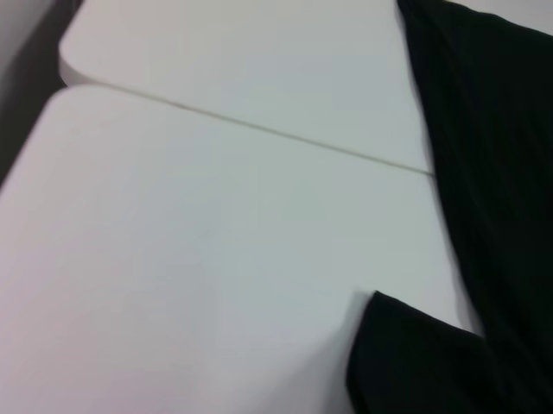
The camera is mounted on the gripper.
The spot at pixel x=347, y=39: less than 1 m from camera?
yes
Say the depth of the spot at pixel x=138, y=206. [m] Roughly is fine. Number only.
0.29
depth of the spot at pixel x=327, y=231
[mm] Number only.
312
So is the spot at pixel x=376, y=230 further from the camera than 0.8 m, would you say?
no
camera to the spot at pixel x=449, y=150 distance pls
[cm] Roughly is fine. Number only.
40
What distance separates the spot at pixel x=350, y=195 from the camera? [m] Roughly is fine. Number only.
0.34
